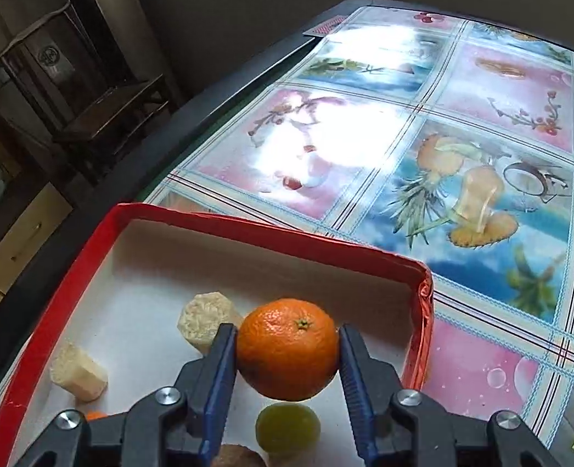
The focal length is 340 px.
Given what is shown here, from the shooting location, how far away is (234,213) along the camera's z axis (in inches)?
8.75

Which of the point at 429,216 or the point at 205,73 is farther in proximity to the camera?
the point at 205,73

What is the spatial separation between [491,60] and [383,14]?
16.7 cm

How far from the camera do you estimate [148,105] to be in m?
1.221

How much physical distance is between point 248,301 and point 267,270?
20mm

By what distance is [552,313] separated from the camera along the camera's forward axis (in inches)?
5.09

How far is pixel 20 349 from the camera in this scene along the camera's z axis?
0.193m

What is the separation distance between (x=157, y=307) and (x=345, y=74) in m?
0.267

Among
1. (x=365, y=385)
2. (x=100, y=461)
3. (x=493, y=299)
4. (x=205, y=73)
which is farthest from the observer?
(x=205, y=73)

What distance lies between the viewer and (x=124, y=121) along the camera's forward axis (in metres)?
1.135

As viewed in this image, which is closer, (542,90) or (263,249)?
(263,249)

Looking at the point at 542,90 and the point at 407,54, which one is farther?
the point at 407,54

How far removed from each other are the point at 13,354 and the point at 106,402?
0.126 m

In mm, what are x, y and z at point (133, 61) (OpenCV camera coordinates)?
(-773, -880, 1431)

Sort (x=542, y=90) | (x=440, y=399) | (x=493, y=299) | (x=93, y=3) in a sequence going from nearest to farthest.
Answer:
(x=440, y=399) < (x=493, y=299) < (x=542, y=90) < (x=93, y=3)

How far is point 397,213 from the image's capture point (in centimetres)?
19.0

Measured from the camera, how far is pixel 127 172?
282 millimetres

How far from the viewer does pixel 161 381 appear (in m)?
0.156

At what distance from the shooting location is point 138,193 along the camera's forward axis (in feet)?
0.869

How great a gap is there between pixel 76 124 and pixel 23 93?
0.298m

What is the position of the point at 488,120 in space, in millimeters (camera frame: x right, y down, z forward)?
(159, -92, 223)

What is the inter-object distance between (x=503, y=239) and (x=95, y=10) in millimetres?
1748

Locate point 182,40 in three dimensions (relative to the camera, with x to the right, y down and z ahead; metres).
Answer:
(-0.546, -1.022, 1.513)
